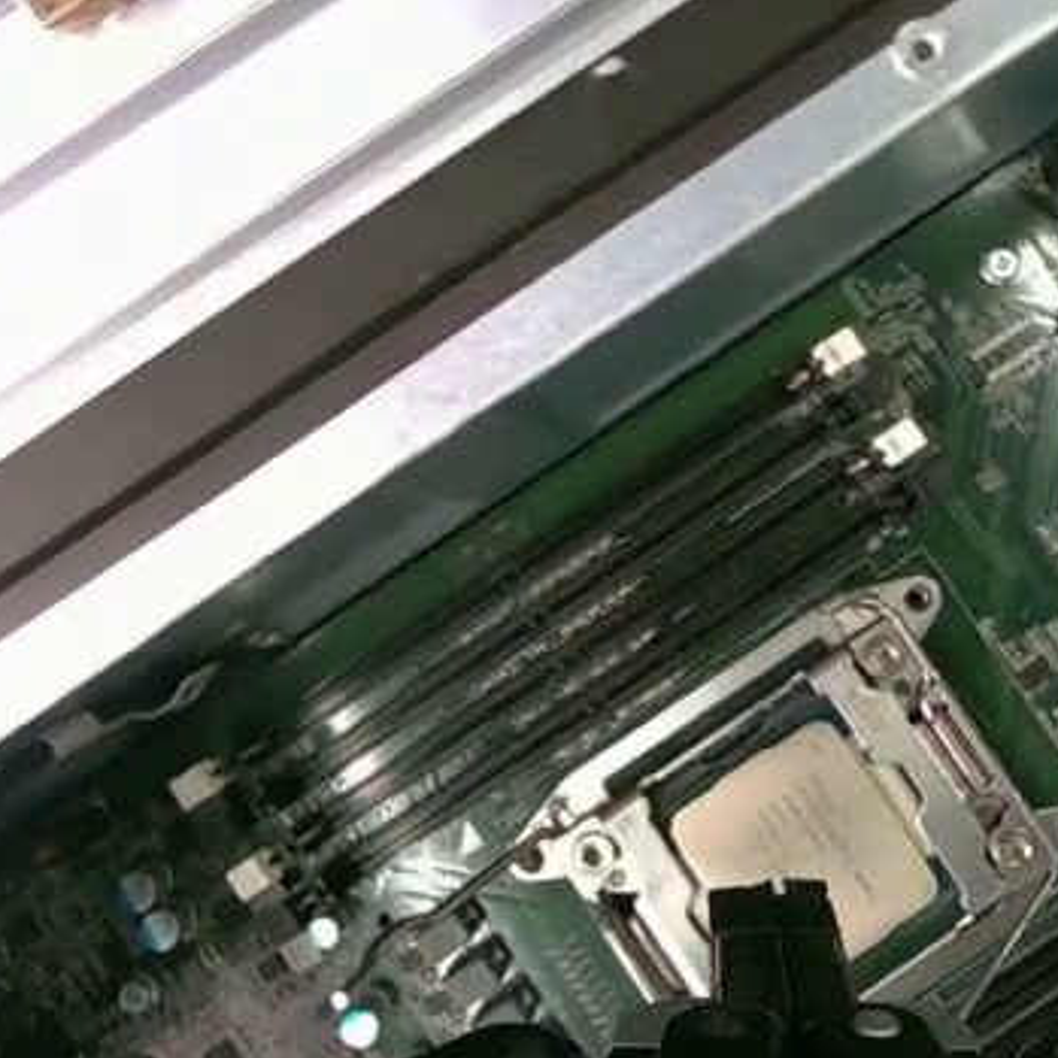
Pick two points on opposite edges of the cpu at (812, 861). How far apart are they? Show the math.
Physical size ≈ 4.4 cm
Endpoints: (740, 764), (873, 944)
Apparent size = √((873 − 740)² + (944 − 764)²) = 224 px
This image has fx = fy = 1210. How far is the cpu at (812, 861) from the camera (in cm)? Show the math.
Distance = focal length × physical size / apparent size = 1210 × 4.4 / 224 = 23.8 cm
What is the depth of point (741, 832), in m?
0.234
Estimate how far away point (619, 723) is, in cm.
24.2
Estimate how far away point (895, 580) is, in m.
0.242
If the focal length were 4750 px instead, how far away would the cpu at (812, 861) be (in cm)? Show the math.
Distance = focal length × physical size / apparent size = 4750 × 4.4 / 224 = 93.3 cm
